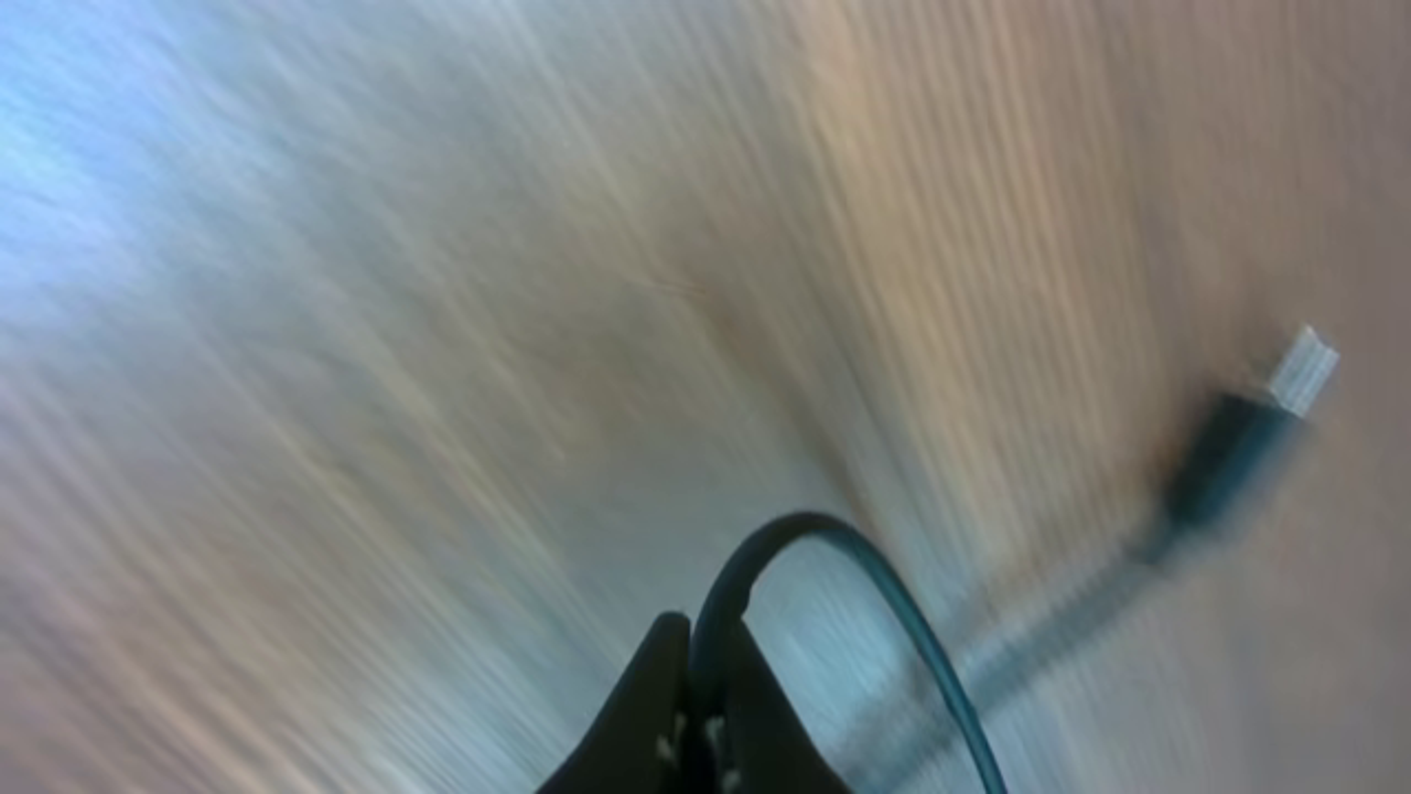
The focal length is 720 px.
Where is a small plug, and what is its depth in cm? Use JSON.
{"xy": [1231, 451], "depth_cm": 14.4}
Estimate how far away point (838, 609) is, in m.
0.14
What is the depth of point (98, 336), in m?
0.11
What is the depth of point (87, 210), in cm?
10.1
